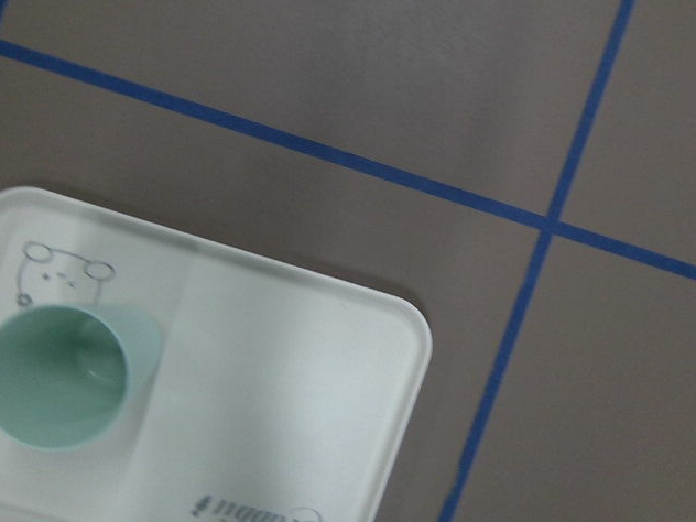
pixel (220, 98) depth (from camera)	34.2 centimetres
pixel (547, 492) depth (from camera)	36.7 centimetres
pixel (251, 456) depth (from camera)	34.9 centimetres
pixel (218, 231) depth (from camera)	34.5 centimetres
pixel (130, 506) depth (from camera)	34.4 centimetres
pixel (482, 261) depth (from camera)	35.7 centimetres
